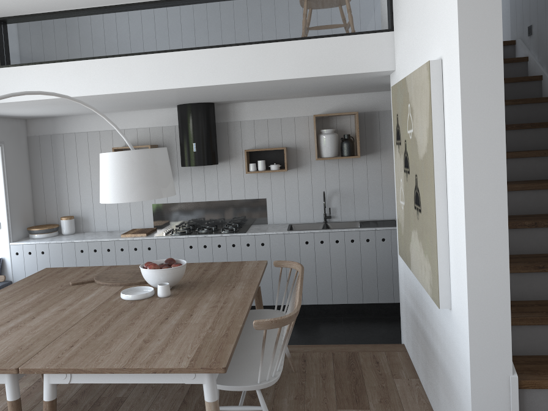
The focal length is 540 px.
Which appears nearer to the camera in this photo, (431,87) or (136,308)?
(431,87)

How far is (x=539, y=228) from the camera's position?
3.22m

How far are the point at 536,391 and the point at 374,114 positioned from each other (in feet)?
12.8

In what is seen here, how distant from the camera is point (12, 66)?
427 centimetres

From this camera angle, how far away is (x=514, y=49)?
194 inches

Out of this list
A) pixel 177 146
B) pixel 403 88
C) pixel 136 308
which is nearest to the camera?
pixel 136 308

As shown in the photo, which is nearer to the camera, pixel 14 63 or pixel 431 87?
pixel 431 87

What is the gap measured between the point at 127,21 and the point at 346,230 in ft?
9.53

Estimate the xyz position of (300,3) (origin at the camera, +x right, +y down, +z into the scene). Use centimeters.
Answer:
(20, -155, 412)

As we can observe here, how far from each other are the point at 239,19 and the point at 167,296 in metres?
2.21

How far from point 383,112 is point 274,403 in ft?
11.6

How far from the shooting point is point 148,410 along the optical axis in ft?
11.5

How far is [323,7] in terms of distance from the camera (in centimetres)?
411

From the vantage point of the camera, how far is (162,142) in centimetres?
617

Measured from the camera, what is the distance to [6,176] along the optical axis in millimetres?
5806

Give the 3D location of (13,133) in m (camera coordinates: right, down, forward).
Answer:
(-3.00, -0.83, 5.98)

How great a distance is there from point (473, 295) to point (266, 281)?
11.2 ft

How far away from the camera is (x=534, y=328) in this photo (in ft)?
8.98

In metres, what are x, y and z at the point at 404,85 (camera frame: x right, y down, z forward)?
(0.80, -0.74, 3.36)

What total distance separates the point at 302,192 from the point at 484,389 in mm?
3808

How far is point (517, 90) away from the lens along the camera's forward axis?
445cm

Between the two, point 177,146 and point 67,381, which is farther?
point 177,146

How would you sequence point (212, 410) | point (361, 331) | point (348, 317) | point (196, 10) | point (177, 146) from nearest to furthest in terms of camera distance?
point (212, 410), point (196, 10), point (361, 331), point (348, 317), point (177, 146)
